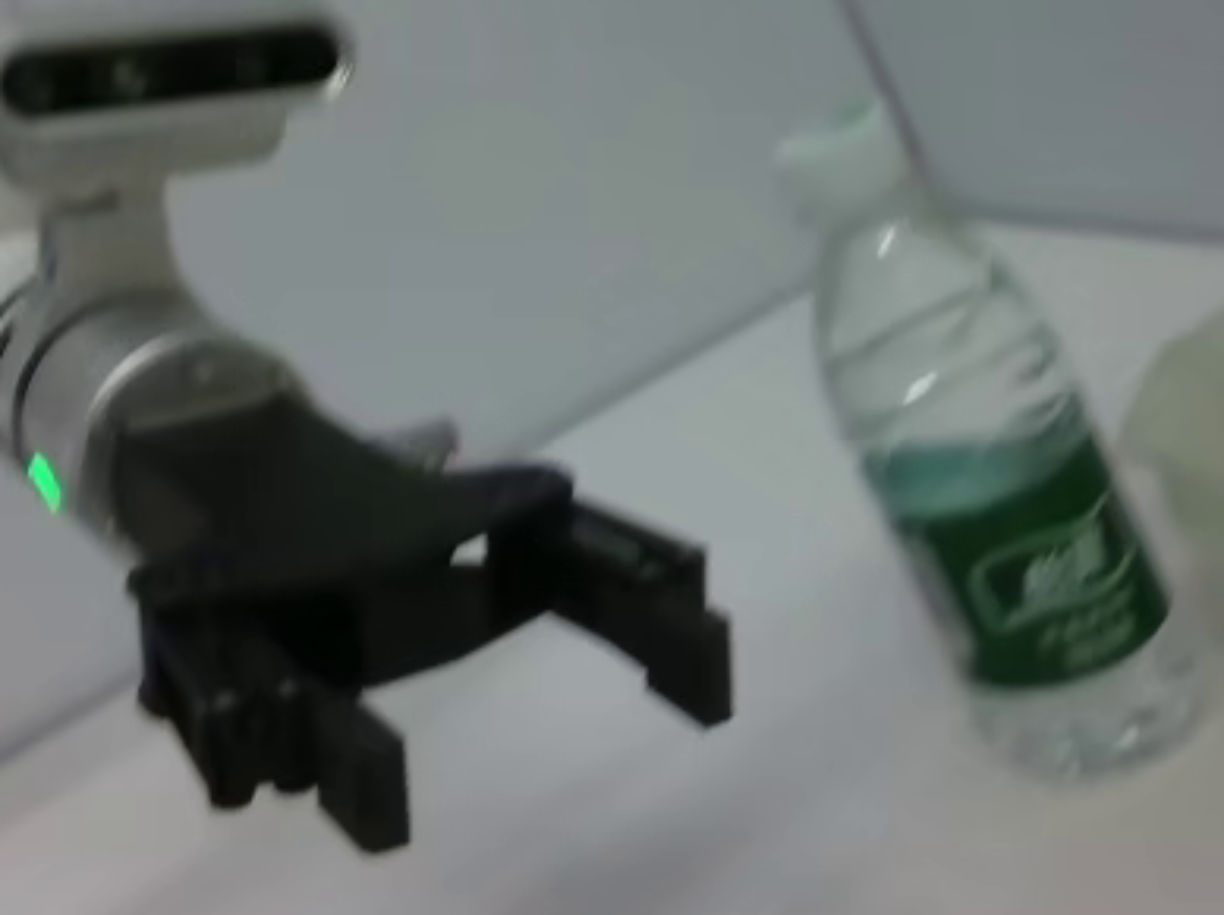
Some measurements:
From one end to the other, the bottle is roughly 7 inches.
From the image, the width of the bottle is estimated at 2 inches.
